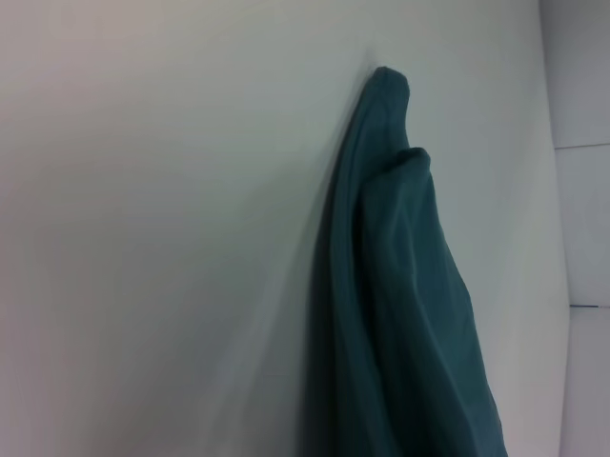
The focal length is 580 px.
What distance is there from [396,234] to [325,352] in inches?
2.18

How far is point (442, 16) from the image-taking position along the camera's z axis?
38.7 cm

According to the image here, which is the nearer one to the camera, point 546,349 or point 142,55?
point 142,55

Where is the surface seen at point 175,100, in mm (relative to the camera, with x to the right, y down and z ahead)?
(-32, -34, 151)

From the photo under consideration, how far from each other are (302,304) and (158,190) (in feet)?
0.266

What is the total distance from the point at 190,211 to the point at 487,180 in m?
0.394

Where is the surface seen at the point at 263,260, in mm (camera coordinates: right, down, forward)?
(-11, 9, 186)

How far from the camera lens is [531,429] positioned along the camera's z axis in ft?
2.218

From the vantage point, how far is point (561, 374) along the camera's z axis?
1.010 m

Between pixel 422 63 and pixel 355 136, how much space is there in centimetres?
12.5

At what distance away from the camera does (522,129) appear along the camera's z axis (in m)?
0.670

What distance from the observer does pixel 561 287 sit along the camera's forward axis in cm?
102.6

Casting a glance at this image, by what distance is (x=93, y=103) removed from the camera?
127 millimetres

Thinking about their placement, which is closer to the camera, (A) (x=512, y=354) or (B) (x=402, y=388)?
(B) (x=402, y=388)

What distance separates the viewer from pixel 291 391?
7.82 inches

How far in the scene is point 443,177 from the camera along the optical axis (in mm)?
377

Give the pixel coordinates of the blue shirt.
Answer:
(410, 315)

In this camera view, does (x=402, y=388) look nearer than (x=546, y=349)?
Yes
